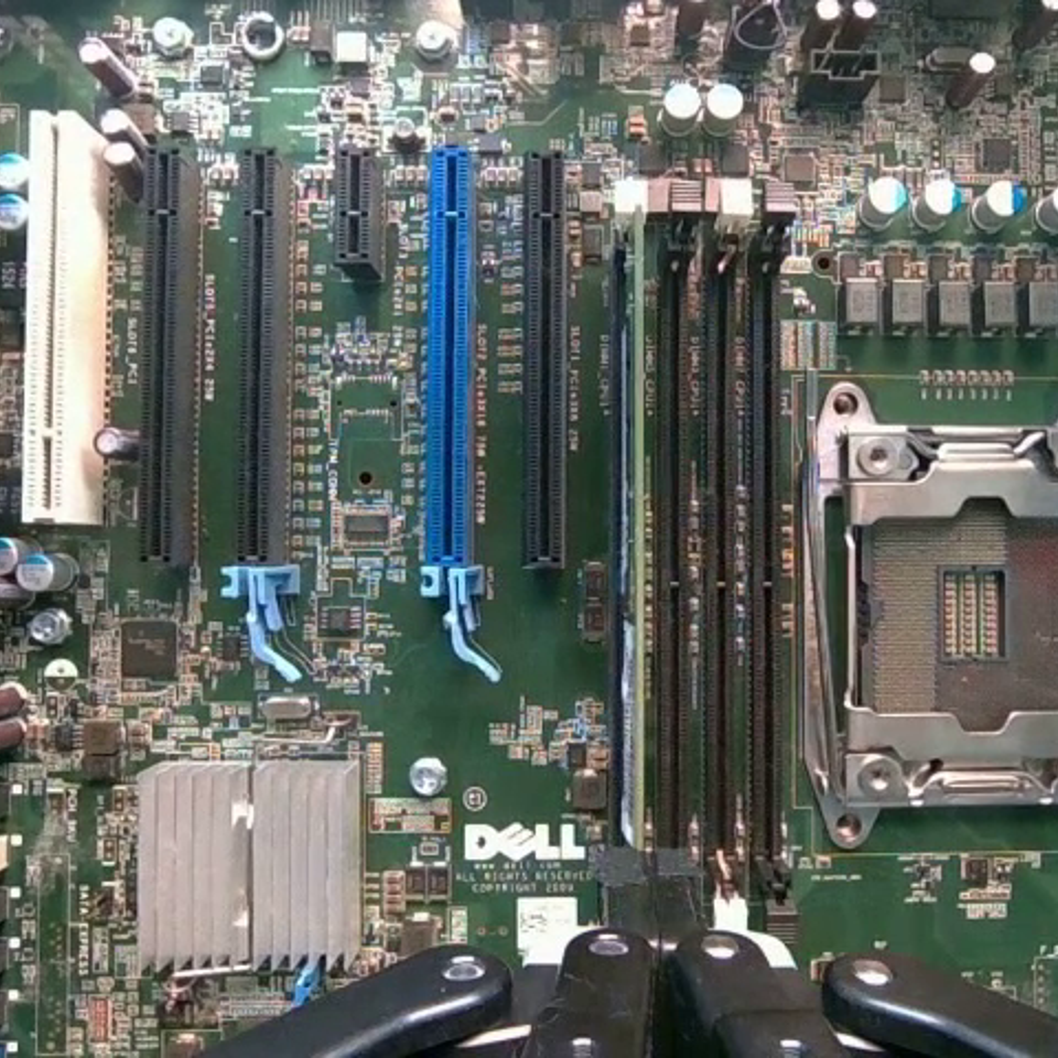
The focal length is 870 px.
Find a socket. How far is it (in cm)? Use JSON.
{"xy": [979, 589], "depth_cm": 19.4}
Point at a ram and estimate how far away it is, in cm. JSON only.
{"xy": [622, 508], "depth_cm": 19.0}
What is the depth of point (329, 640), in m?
0.191
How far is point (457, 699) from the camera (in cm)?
19.2
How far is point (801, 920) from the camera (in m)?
0.192
